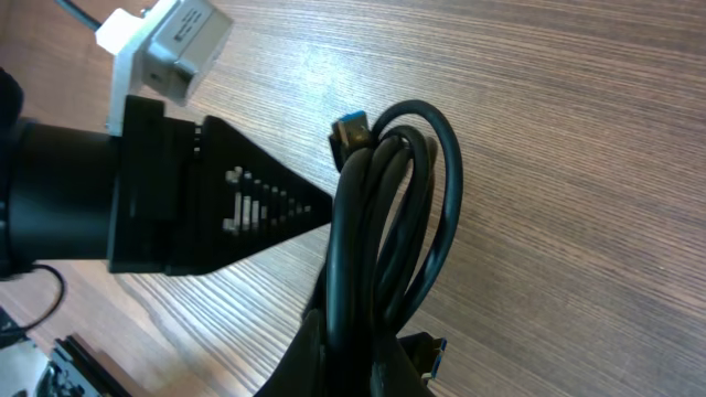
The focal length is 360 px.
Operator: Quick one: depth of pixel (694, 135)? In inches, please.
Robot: 8.7
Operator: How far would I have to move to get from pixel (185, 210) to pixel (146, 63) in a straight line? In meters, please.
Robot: 0.075
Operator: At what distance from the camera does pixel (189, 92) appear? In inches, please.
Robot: 7.0
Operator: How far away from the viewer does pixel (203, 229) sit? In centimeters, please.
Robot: 14.3
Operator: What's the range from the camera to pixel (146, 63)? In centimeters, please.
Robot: 16.2
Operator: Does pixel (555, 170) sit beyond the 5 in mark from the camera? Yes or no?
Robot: Yes.
